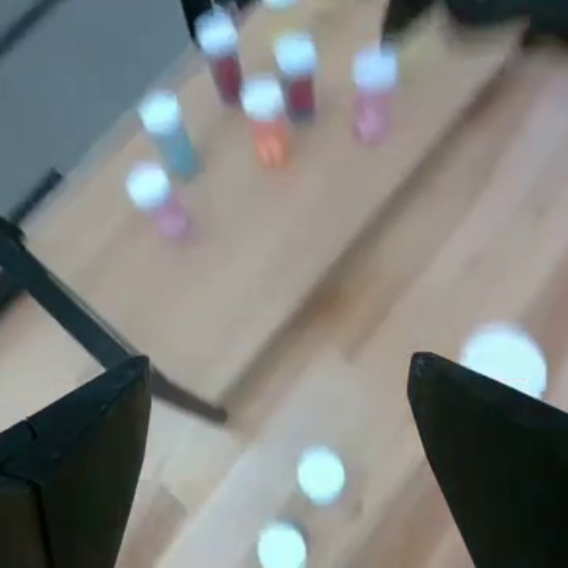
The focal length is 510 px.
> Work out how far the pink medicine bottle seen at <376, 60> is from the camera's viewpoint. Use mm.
It's 317 mm away.
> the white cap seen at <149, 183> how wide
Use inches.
Somewhere near 1.1 in.
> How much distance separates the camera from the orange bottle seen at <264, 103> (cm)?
About 32.2 cm.
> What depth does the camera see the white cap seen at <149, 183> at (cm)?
Depth: 31.5 cm.
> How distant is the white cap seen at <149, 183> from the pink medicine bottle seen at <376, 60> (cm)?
Roughly 16.1 cm in a straight line.
